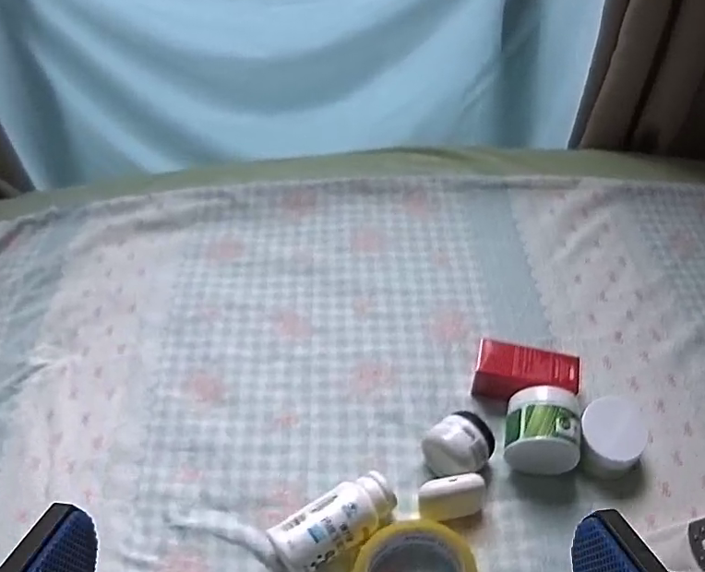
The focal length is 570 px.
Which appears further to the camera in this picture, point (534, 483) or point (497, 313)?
point (497, 313)

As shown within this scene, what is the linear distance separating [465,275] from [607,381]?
0.208 metres

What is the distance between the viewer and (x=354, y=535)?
428mm

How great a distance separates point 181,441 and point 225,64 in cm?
71.6

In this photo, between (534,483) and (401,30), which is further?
(401,30)

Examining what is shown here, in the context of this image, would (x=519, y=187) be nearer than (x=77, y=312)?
No

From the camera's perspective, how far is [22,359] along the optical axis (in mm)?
610

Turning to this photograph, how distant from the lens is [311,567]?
413 millimetres

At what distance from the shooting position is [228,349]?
60.5 cm

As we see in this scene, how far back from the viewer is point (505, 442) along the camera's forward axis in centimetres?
48.6

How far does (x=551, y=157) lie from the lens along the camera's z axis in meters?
0.830

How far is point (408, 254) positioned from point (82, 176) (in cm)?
79.6

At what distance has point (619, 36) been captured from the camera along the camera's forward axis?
0.751 m

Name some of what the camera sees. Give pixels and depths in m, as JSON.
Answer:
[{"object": "red box", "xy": [524, 370], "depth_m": 0.523}, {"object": "small white case", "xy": [453, 496], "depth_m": 0.446}, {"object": "white pill bottle", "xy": [330, 524], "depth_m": 0.422}, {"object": "green-labelled jar", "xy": [543, 430], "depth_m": 0.451}, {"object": "white-lidded jar", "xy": [615, 436], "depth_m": 0.465}, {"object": "bed sheet", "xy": [245, 358], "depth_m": 0.595}]

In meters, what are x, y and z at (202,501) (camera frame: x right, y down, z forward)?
(-0.138, 0.195, 0.481)

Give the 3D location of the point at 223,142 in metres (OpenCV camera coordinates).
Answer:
(-0.250, -0.286, 1.080)

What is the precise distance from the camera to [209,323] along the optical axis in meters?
0.632

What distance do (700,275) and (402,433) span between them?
0.456 m
